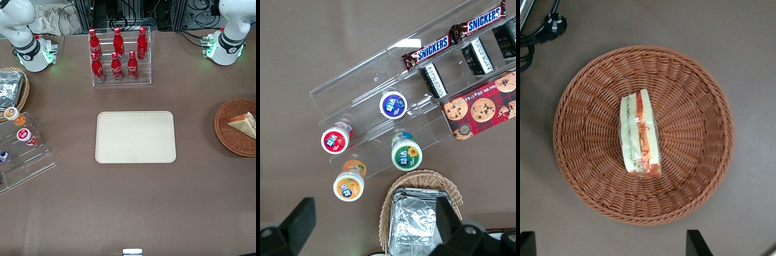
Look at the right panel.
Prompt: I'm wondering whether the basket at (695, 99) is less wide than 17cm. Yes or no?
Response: No

